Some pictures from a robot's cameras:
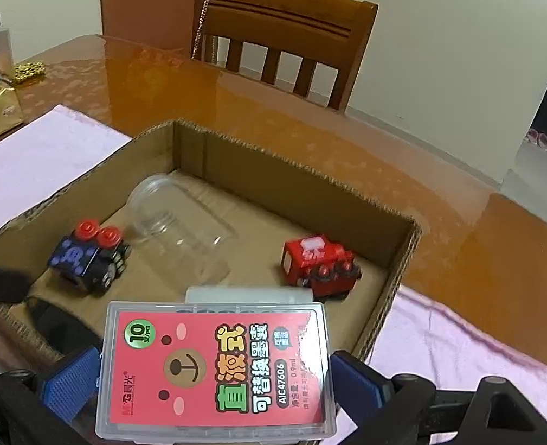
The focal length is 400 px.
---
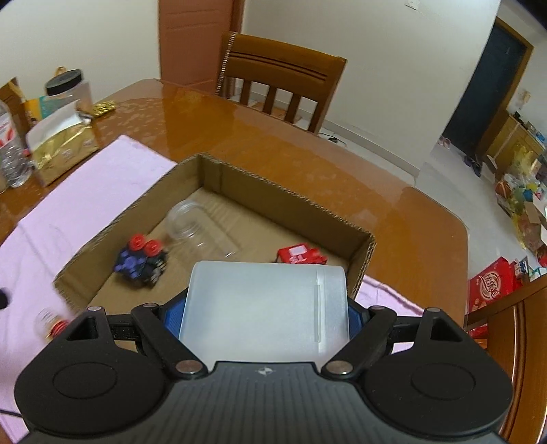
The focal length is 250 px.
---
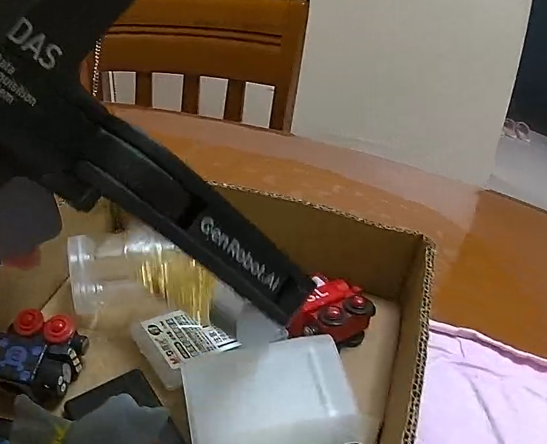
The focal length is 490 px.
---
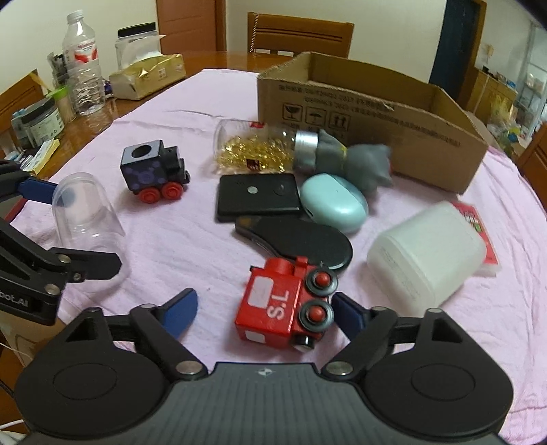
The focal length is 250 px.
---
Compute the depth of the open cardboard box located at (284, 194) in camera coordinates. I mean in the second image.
11.8 in
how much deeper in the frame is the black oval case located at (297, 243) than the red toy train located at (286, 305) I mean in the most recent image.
1.8 in
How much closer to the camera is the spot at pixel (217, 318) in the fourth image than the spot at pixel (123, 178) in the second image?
8.7 in
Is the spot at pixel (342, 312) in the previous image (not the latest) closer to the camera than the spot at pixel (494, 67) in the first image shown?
yes
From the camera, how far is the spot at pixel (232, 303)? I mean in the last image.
6.2 in
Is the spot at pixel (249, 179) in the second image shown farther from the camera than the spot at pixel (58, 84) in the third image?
yes
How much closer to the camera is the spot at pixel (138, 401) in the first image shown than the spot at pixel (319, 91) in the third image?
78.6 in
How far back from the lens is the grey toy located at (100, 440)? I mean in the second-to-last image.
7.7 in
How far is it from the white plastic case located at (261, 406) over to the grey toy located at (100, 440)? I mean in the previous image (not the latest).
3.1 in
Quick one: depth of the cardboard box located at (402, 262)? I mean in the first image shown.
11.2 in
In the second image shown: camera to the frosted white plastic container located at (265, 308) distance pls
4.0 in
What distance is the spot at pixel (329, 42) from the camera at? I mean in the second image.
55.9 in
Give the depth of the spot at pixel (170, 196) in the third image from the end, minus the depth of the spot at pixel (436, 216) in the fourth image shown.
6.2 in
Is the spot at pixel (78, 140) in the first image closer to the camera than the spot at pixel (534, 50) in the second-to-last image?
yes
